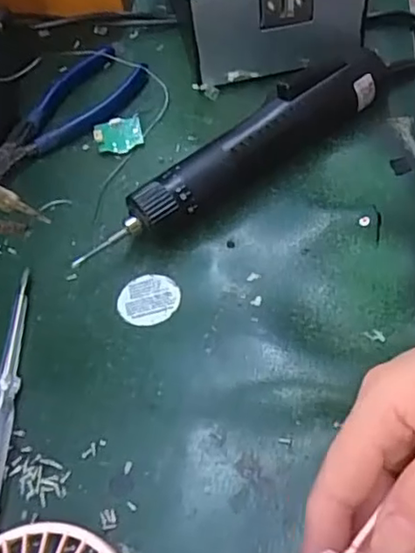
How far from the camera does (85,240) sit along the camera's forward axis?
370 mm

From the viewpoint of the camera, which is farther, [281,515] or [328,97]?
[328,97]

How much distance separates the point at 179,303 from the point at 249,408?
0.072 metres

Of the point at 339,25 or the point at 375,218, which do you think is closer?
the point at 375,218

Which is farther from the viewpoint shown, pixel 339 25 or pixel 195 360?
pixel 339 25

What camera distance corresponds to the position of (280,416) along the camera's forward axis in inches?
11.85

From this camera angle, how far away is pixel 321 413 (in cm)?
29.9

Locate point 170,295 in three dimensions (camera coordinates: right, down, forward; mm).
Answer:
(-20, 10, 345)

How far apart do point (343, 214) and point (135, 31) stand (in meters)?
0.243

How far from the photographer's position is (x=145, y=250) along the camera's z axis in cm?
36.4

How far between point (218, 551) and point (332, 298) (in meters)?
0.137

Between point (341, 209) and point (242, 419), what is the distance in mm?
140

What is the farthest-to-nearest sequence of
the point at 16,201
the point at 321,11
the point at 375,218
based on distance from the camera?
the point at 321,11
the point at 375,218
the point at 16,201

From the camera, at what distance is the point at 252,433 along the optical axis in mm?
299

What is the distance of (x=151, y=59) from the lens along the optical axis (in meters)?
0.459

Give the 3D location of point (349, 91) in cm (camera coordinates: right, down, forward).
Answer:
(9.2, -12.1, 37.8)

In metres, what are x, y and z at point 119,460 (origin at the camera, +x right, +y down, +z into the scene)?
(-0.041, 0.087, 0.301)

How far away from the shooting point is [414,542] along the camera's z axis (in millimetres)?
209

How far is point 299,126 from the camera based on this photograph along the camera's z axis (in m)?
0.376

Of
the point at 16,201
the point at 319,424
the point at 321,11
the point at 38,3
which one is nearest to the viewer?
the point at 16,201

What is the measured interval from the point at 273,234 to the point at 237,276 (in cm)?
3.5

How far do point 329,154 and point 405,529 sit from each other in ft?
0.802

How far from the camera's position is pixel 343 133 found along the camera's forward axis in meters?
0.392
